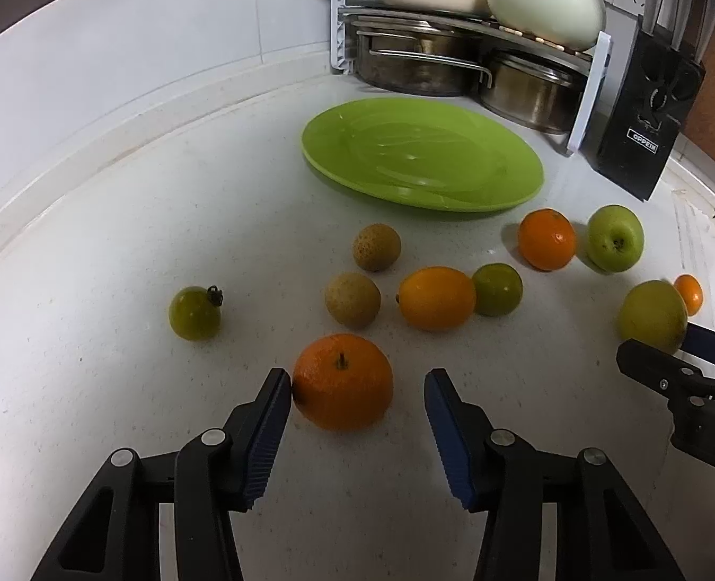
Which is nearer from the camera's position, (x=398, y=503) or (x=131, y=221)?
(x=398, y=503)

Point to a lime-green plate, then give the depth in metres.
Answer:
(422, 156), 0.272 metres

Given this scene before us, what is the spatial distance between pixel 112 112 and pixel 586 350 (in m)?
0.516

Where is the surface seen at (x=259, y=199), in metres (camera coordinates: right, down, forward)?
(-0.074, -0.070, 0.235)

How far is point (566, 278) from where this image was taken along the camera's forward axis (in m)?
0.191

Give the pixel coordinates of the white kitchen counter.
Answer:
(96, 410)

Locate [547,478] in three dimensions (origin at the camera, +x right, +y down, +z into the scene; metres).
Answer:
(0.047, 0.046, 0.061)

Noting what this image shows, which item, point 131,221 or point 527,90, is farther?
point 527,90

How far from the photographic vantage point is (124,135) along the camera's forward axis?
0.292 m

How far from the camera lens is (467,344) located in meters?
0.160

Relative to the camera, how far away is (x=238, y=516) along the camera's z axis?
106mm

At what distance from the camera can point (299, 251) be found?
0.657 feet

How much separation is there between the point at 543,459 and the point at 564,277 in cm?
16.4

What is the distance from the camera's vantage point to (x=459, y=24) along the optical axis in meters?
0.283

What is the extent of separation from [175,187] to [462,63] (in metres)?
0.367

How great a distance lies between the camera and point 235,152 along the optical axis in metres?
0.287

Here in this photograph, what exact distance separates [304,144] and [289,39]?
0.305 meters

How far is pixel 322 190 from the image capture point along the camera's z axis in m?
0.241

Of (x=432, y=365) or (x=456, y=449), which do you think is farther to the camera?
(x=432, y=365)

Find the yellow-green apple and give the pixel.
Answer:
(653, 315)
